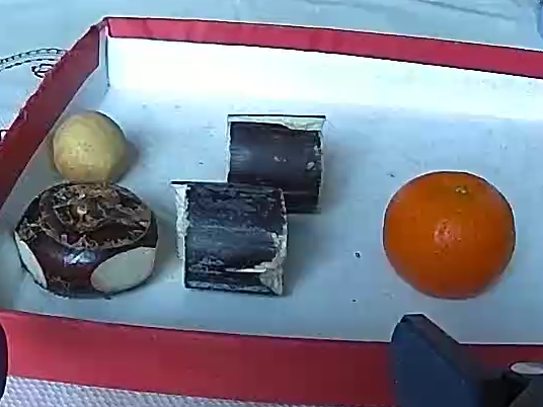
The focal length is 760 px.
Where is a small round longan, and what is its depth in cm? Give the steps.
Location: (89, 147)
Edges: (51, 146), (128, 146)
Size in the image = 128 - 51 = 77 px
Physical size: about 2.8 cm
Distance = focal length * physical size / size in the image = 760 * 2.8 / 77 = 27.6 cm
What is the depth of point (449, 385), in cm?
10.8
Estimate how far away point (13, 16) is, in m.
0.44
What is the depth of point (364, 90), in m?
0.34
